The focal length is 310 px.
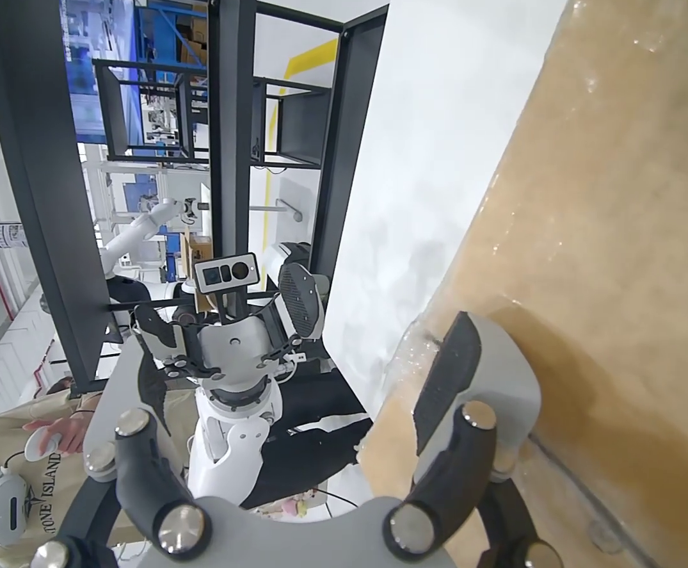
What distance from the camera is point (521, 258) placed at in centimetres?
9.9

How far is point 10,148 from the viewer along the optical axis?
13.99 inches

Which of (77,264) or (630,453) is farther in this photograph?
(77,264)

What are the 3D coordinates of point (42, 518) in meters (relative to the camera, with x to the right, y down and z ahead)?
(-0.671, 0.523, 0.560)

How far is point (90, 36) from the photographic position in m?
1.902

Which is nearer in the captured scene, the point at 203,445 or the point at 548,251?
the point at 548,251

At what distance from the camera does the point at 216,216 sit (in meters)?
0.694

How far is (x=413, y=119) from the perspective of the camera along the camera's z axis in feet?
1.221

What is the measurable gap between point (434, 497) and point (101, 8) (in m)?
3.075

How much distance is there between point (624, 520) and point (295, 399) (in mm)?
884

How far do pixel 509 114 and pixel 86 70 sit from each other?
2.913 meters

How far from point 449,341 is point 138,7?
9.441ft

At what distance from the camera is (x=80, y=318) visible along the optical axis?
517 millimetres

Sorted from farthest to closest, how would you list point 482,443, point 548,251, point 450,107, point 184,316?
point 450,107
point 184,316
point 548,251
point 482,443

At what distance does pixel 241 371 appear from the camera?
0.852 feet

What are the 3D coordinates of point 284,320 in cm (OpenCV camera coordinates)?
(-5.0, 3.3, 25.1)

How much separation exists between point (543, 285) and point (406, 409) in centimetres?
8.9

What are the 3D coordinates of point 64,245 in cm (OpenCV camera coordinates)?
(-48.0, -6.6, 48.2)

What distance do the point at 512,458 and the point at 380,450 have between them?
0.117 m

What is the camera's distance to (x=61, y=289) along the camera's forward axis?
17.55 inches

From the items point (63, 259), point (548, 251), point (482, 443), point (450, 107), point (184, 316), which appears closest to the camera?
point (482, 443)

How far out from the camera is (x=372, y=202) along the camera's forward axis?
45.1cm
